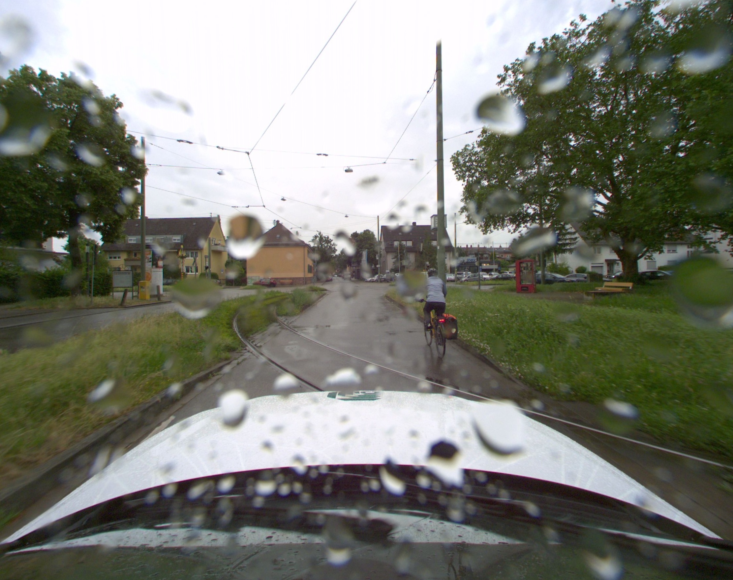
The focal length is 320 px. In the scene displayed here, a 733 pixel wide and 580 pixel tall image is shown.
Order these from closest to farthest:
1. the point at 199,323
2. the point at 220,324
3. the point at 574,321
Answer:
1. the point at 574,321
2. the point at 199,323
3. the point at 220,324

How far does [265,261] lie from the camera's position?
53.4m

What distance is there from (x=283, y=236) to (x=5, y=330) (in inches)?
1843

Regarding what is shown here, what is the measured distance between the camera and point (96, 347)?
194 inches

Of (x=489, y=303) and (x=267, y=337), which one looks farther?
(x=489, y=303)

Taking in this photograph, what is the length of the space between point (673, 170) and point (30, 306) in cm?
3141

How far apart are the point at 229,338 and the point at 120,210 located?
46.7 feet

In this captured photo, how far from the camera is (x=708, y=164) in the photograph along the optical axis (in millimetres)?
14284

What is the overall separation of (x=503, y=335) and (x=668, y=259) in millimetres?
76909

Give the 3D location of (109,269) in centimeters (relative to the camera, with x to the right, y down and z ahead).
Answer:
(-2127, -166, 2519)

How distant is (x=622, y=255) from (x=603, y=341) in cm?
2397

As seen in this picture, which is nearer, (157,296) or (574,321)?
(574,321)

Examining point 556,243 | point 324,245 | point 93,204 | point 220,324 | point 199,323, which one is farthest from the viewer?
point 324,245

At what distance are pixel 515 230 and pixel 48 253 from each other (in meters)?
36.9

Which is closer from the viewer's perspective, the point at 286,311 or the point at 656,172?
the point at 286,311

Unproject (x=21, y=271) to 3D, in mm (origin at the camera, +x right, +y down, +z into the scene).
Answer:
(-21296, -1105, 18479)

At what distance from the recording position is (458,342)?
5.77 meters

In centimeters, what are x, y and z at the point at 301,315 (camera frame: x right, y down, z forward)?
(-252, 96, 1219)

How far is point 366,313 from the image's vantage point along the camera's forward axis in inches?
497

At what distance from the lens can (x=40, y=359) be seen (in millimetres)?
3987

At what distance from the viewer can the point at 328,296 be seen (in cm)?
2247

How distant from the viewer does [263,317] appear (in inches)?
439

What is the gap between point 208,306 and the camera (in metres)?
13.0
